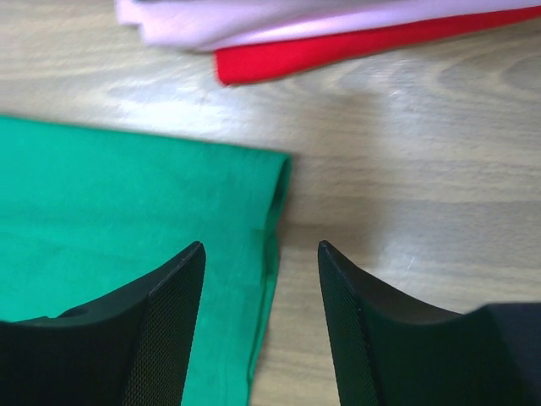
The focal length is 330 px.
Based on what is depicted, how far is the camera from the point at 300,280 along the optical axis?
0.188 meters

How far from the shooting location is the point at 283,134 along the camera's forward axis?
6.77 inches

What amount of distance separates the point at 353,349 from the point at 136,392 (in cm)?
5.4

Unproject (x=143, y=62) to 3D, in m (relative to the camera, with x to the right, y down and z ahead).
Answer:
(-0.071, -0.078, 0.180)

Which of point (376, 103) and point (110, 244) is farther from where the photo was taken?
point (110, 244)

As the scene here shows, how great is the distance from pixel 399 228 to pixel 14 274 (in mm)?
259

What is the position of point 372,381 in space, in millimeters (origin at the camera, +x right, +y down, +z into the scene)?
(21, 37, 70)

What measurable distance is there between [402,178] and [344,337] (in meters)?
0.094

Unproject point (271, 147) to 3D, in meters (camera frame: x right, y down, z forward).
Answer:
(-0.001, -0.030, 0.175)

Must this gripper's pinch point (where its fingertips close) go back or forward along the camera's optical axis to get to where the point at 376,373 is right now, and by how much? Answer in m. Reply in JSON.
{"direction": "back", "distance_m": 0.083}

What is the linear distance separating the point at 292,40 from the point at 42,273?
8.73 inches

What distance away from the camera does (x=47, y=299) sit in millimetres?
231

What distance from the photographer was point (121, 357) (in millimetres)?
70

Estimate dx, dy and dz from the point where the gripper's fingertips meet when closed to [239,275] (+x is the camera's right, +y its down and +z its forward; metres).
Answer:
(-0.013, 0.021, 0.045)

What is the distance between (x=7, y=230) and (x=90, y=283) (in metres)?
0.070

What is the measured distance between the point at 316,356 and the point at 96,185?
16.7 cm

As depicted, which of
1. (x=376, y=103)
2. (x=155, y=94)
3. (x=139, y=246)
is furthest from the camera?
(x=139, y=246)

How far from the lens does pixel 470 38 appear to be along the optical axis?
145 millimetres

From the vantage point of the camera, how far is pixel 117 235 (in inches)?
8.06

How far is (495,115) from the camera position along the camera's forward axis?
14.9cm

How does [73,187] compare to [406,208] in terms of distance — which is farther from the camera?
[73,187]

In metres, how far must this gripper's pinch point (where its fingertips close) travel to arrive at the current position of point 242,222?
0.039

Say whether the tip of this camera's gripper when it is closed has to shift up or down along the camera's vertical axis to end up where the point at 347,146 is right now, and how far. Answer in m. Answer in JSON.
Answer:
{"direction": "up", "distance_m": 0.049}

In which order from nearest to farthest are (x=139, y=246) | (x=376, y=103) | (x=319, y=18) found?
(x=319, y=18)
(x=376, y=103)
(x=139, y=246)

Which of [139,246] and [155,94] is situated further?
[139,246]

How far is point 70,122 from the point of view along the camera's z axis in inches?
7.81

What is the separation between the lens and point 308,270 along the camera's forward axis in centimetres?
18.5
